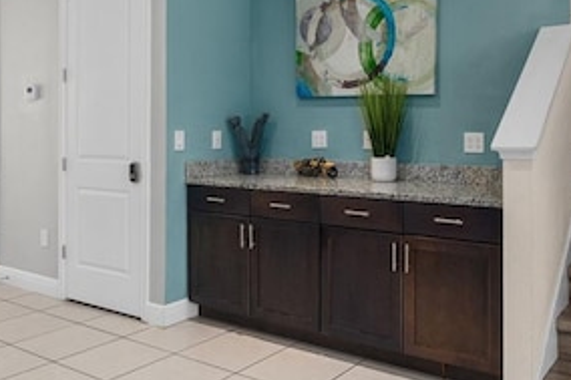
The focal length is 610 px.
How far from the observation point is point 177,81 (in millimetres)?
3809

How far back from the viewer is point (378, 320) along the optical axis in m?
3.24

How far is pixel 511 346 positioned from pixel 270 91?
2336 millimetres

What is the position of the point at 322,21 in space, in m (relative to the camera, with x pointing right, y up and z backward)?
(0.25, 1.13, -3.90)

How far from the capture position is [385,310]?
10.5 feet

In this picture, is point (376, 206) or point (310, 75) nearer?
point (376, 206)

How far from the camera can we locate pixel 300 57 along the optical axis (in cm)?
402

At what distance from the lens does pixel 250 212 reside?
372 centimetres

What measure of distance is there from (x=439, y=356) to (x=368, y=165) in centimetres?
125

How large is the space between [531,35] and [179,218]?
2.39 metres

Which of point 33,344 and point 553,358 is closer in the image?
point 553,358

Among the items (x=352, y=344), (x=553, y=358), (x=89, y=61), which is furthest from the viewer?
(x=89, y=61)

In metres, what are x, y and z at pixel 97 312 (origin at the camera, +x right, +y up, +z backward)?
(-1.25, -0.80, -4.26)

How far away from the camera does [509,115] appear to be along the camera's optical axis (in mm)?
2686

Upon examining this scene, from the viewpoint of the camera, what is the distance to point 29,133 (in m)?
4.69

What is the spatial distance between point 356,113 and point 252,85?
0.90 meters

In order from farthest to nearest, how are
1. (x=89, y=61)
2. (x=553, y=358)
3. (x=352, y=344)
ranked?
(x=89, y=61), (x=352, y=344), (x=553, y=358)

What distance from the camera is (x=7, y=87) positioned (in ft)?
15.9

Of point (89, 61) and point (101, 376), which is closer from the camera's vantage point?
point (101, 376)

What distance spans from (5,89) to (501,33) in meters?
3.79

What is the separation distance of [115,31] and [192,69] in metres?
0.60

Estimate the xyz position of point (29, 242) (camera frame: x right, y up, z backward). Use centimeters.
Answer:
(-194, -37, -479)

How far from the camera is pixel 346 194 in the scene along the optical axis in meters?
3.26
